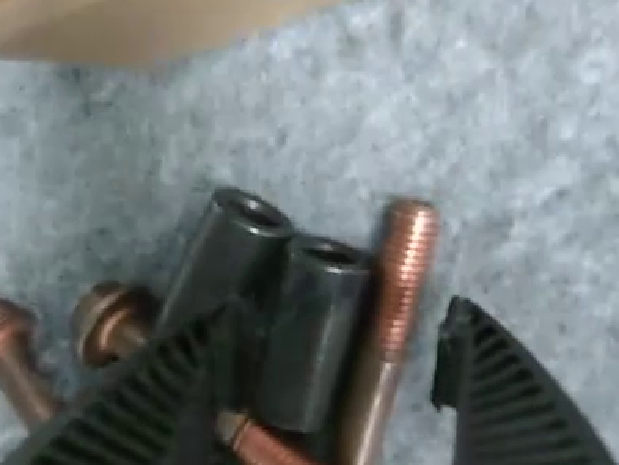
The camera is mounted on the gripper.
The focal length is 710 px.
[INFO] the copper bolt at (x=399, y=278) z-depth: 5.3 inches
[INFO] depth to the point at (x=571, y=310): 5.0 inches
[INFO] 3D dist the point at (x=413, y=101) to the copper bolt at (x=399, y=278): 1.3 inches
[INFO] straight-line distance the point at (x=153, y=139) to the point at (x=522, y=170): 3.2 inches
